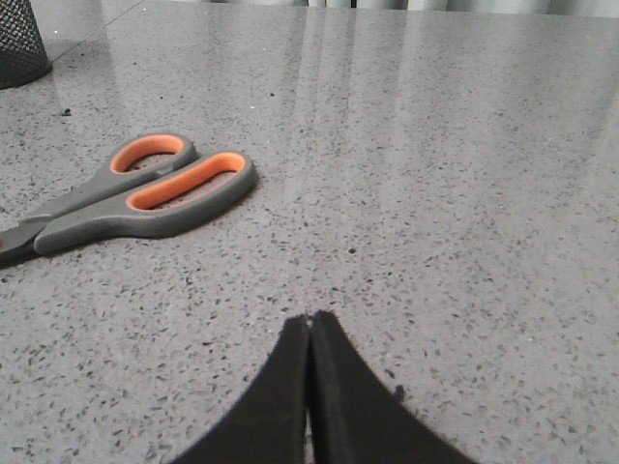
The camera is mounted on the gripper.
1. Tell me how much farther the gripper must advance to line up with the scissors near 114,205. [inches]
Approx. 4.0 inches
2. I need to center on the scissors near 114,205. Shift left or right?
Left
